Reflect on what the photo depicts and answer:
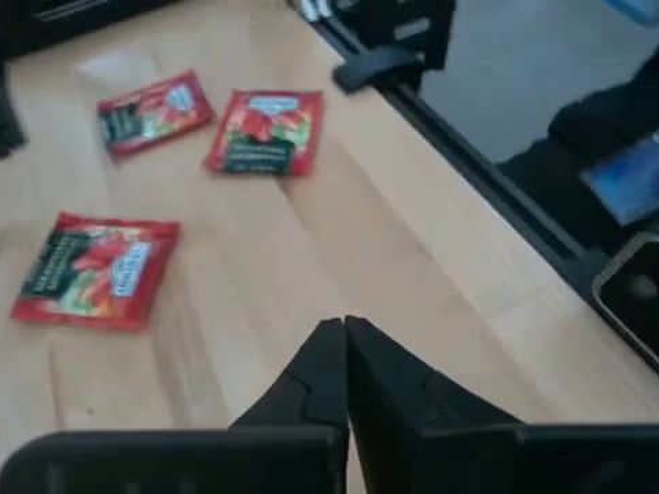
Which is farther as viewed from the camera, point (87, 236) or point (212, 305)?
point (87, 236)

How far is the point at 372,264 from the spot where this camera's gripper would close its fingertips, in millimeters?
113

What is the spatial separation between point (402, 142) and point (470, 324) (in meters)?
0.120

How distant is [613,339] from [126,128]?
0.299 metres

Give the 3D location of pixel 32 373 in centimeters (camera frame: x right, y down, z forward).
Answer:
(-14.1, 6.0, 19.8)

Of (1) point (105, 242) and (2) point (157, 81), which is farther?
(2) point (157, 81)

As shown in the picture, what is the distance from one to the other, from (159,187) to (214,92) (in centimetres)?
9.2

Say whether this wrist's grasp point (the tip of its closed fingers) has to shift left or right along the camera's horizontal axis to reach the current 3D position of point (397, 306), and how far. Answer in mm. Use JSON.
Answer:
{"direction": "right", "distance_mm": 28}

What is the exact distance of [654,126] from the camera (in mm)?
516

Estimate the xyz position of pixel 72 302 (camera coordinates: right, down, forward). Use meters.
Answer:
(-0.132, 0.029, 0.218)

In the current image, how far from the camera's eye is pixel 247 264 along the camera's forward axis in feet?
0.742

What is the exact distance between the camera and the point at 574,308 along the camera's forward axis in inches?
7.86

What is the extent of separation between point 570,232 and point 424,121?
0.346 ft

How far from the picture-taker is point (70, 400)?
190 mm

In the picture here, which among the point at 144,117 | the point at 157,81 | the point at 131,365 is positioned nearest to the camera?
the point at 131,365

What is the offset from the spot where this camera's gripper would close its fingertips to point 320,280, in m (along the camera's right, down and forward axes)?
(-0.007, -0.004, 0.107)

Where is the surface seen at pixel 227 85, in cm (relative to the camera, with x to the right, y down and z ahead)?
(-7.4, -11.7, 31.8)

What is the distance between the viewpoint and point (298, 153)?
266mm

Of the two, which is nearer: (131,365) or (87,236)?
(131,365)

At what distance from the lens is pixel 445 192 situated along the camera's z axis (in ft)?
0.797

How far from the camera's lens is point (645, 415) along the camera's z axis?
0.173 metres

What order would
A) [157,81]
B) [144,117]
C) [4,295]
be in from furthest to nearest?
[157,81], [144,117], [4,295]

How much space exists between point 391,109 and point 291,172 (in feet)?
0.265

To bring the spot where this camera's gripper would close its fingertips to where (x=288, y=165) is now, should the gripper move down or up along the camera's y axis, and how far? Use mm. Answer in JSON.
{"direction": "up", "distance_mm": 68}

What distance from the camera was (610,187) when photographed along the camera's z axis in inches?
19.11

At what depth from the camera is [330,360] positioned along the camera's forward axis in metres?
0.080

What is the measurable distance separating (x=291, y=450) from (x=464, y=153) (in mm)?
250
